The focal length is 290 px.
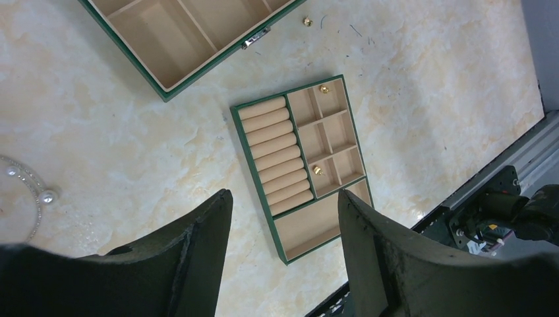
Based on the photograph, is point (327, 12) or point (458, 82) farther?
point (458, 82)

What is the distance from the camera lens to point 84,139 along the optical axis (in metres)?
0.30

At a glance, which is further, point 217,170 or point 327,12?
point 327,12

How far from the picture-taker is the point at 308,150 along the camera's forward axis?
0.39 metres

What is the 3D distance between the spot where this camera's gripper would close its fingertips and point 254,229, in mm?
245

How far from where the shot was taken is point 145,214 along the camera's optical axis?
1.071ft

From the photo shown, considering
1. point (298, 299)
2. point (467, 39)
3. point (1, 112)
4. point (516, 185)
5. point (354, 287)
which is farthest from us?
point (516, 185)

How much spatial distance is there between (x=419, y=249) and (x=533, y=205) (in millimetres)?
515

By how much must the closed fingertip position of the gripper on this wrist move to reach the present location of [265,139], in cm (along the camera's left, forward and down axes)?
(2.2, 20.3, -4.3)

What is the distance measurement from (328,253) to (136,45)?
368 mm

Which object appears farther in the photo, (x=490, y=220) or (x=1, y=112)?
(x=490, y=220)

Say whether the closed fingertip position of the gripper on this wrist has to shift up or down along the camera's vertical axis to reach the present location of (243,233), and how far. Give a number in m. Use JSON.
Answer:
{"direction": "down", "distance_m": 0.079}

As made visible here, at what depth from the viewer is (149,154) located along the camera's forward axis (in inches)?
12.67

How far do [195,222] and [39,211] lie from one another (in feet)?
0.96

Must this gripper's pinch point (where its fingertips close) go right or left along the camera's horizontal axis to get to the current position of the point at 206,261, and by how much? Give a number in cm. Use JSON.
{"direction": "left", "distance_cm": 2.8}

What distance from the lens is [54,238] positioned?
0.29 metres

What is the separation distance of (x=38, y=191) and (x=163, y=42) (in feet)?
0.66

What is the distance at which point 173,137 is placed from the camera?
1.079 feet

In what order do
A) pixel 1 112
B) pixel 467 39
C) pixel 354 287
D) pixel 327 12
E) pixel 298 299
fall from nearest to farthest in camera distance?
1. pixel 354 287
2. pixel 1 112
3. pixel 327 12
4. pixel 298 299
5. pixel 467 39

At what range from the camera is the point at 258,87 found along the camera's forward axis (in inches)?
14.23

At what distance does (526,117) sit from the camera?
22.72 inches

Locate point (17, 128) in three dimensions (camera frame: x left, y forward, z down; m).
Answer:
(0.260, 0.274, -0.029)

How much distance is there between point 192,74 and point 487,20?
535 millimetres

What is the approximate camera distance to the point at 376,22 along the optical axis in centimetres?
41.7

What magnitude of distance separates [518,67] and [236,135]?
0.57 metres

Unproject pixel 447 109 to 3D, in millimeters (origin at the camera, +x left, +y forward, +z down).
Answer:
(-283, 490, -84)

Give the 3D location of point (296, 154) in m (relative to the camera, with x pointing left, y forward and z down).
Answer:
(-0.016, 0.368, -0.006)
